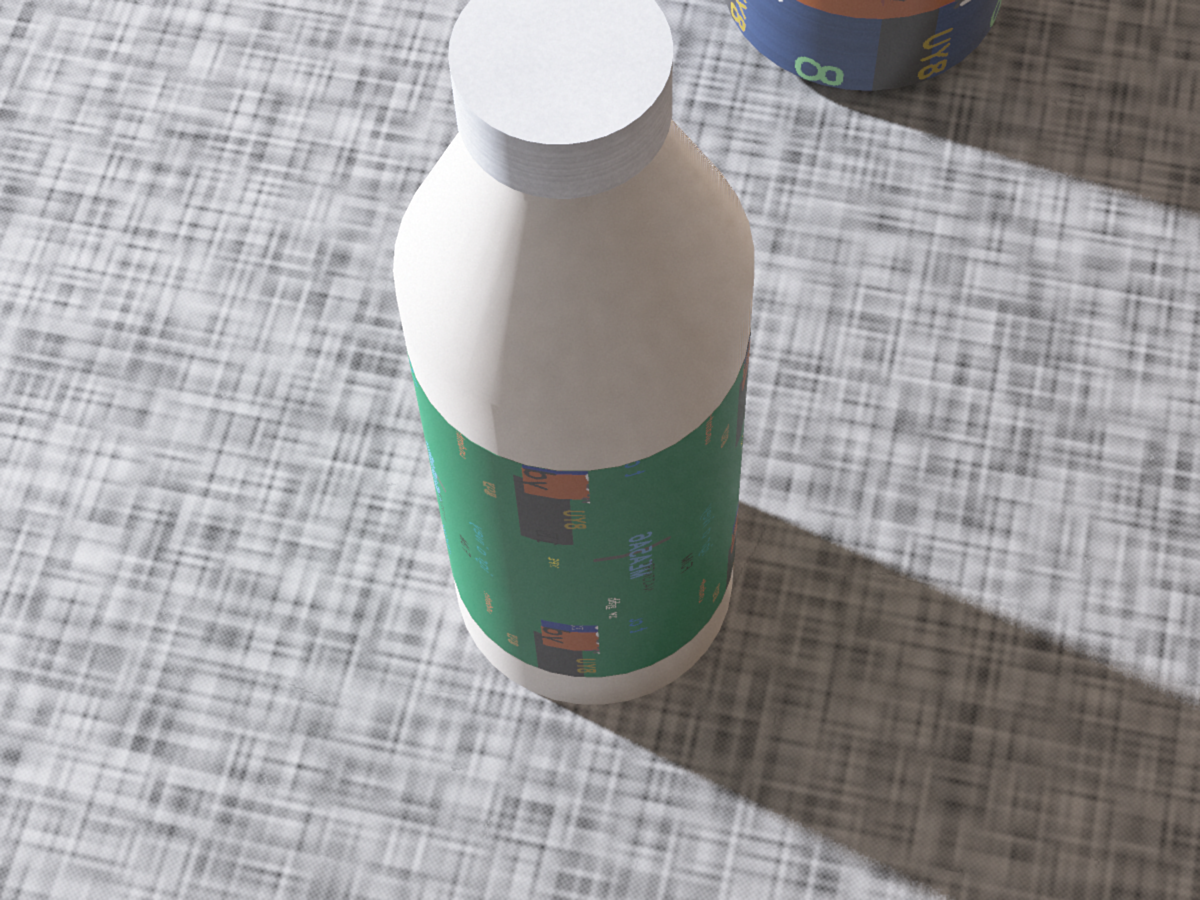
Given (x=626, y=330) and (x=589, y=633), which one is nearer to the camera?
(x=626, y=330)

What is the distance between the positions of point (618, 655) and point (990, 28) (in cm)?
17.9

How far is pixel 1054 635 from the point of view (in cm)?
44.9

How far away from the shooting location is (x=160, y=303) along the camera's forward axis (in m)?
0.488

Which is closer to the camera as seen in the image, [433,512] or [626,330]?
[626,330]

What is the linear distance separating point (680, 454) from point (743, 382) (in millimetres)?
18

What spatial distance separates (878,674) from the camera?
17.57 inches

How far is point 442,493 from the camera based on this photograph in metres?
0.394

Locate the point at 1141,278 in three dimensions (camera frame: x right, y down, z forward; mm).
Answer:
(116, -37, 486)

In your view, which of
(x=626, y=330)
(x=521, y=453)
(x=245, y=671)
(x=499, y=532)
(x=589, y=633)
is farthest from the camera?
(x=245, y=671)

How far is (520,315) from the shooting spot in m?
0.326

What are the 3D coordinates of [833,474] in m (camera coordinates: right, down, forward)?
(0.048, 0.005, 0.466)

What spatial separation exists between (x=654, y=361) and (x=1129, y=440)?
169 mm

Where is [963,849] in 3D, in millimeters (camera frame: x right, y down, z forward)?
(69, 76, 430)

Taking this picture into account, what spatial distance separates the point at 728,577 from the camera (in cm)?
43.6

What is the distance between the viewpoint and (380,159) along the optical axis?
0.504m

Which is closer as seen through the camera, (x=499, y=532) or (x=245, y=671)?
(x=499, y=532)

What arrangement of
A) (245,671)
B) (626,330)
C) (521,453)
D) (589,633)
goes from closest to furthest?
1. (626,330)
2. (521,453)
3. (589,633)
4. (245,671)

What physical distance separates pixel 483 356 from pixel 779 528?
14.1 centimetres

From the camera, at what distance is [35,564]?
46.1cm

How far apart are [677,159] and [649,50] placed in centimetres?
2.5

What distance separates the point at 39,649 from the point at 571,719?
0.108 metres

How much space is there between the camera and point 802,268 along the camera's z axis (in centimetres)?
48.9
